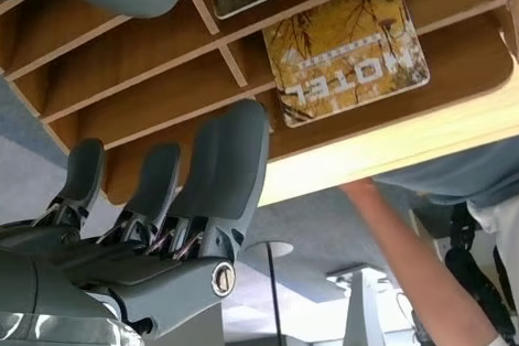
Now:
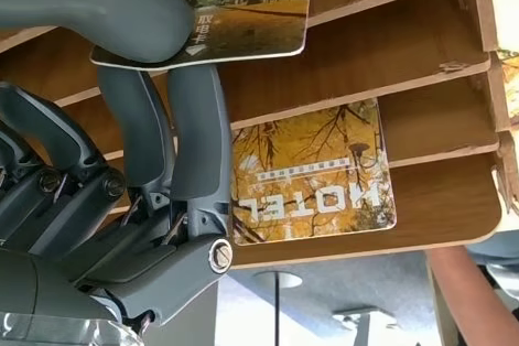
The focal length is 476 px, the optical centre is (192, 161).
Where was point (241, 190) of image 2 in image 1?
[286, 80]
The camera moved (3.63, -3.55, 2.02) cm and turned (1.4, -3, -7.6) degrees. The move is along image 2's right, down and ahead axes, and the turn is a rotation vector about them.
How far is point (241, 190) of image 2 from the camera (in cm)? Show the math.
Same point in image 1: (286, 80)
Lens distortion: small
Corrected for the turn = (286, 80) rotated by (-1.4, 3, 7.6) degrees = (321, 106)
Disparity in y = 106 - 190 = -84 px
Pixels from centre = 106 - 161 = -55 px
Depth = (focal length * move down - pixels from centre * move ahead) / disparity = (476 * (-3.55) - (-55) * 2.02) / (-84) = (-1689.8 - (-111.1)) / (-84) = -1578.7 / (-84) = 18.8 cm
